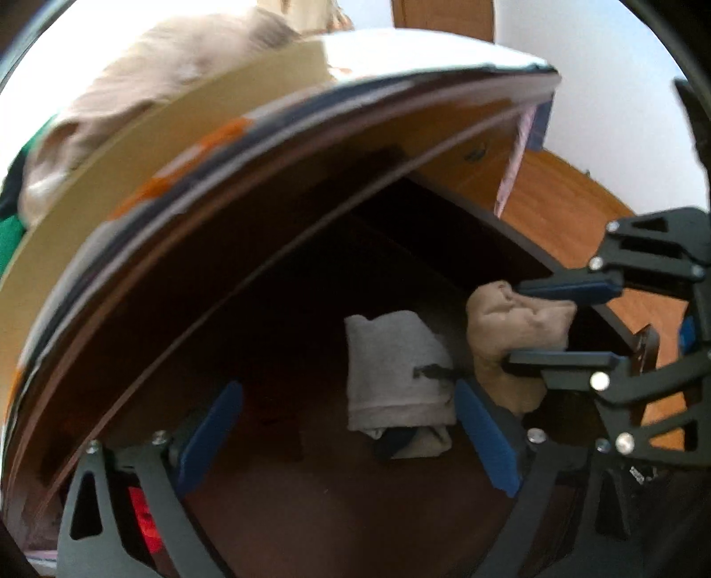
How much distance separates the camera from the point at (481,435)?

3.4 inches

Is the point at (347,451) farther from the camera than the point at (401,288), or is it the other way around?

the point at (401,288)

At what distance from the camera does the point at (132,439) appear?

7.3 inches

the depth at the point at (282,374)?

8.4 inches

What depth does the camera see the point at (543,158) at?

52.9 inches

